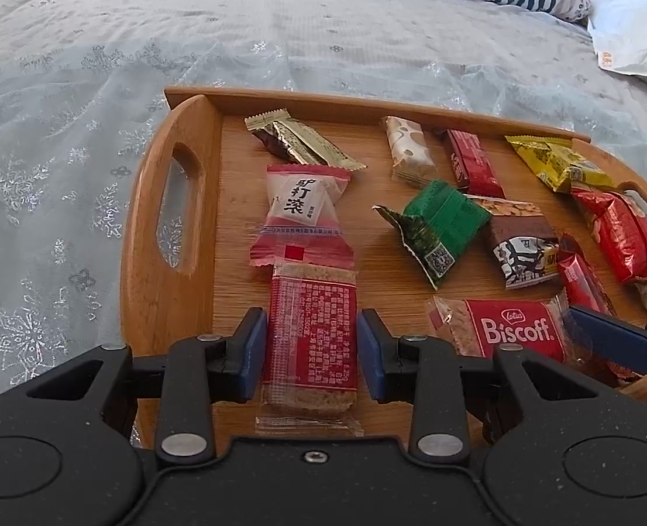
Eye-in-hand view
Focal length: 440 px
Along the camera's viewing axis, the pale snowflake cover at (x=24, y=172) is 21 centimetres out.
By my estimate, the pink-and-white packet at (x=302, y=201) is 20 centimetres from the camera.
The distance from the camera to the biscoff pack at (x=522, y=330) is 17 centimetres.
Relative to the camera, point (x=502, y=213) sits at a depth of 24 centimetres.
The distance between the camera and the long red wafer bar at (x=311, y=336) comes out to 15 centimetres.
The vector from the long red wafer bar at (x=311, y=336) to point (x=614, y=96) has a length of 72 centimetres.
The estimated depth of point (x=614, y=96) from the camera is 58 centimetres.
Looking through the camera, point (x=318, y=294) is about 16 centimetres away.
